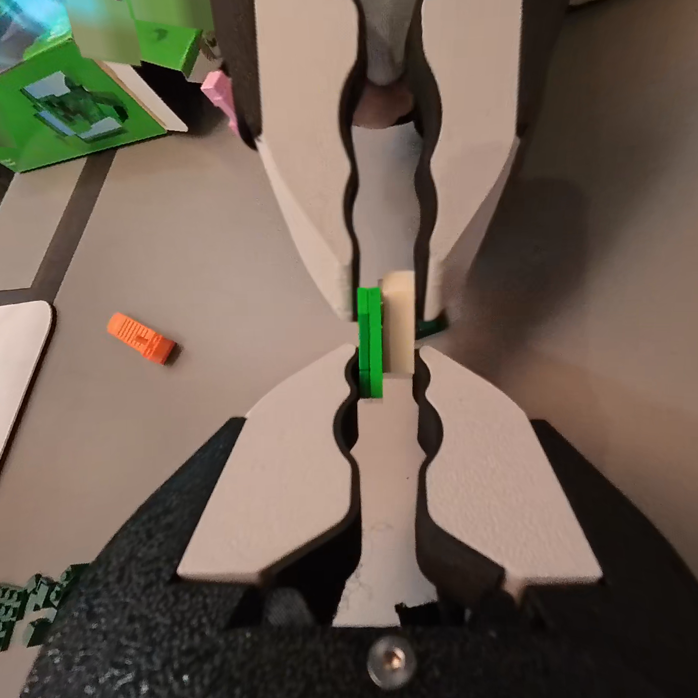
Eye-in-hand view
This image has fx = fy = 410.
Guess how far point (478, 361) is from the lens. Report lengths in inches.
Roughly 6.4 in from the viewpoint.
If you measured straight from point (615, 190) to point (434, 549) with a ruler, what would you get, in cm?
They're about 16.3 cm apart.
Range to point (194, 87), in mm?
Roughly 372 mm.
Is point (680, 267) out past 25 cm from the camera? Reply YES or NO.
NO
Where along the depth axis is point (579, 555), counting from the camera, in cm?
Looks like 6.0 cm.
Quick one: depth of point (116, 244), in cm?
Maybe 34.3 cm.
